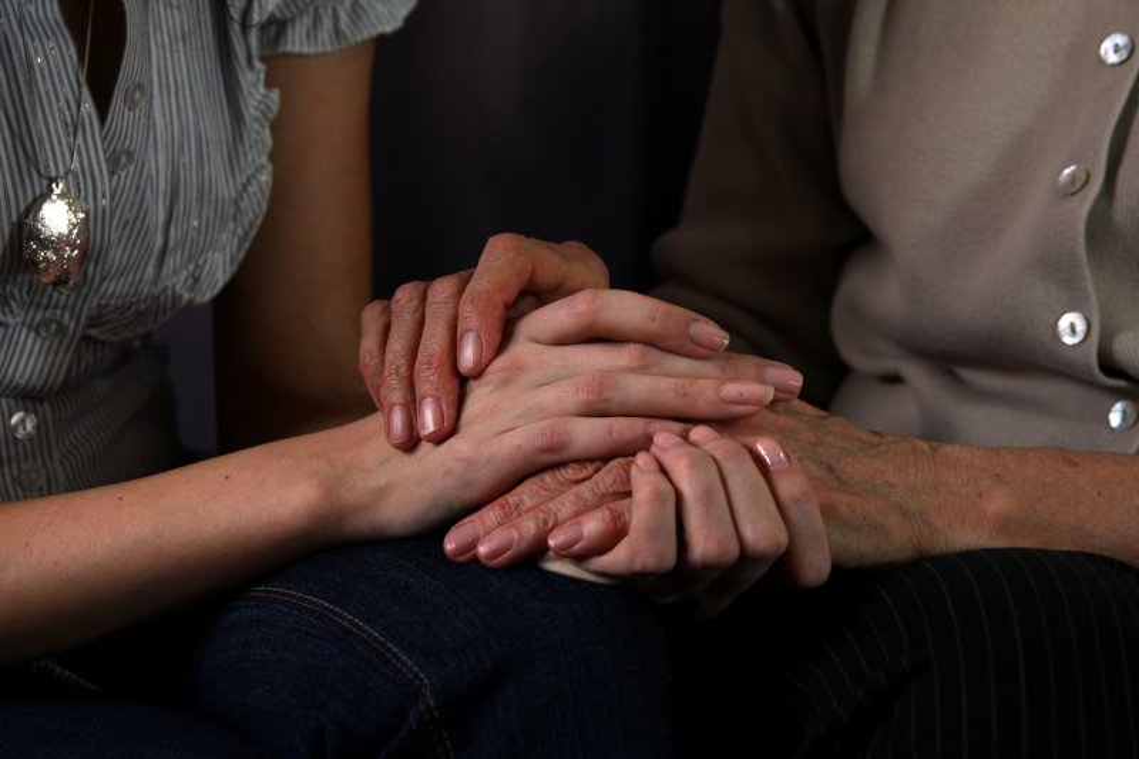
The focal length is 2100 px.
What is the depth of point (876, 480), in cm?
86.0
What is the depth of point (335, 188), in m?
1.06
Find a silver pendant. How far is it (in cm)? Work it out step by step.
Position in the image: (56, 235)
Edges: (56, 180), (56, 285)
Size in the image = 285 - 180 = 105 px
Real size: about 4.4 cm
Distance from the camera = focal length * real size / size in the image = 2100 * 4.4 / 105 = 88.0 cm
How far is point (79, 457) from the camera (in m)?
0.92
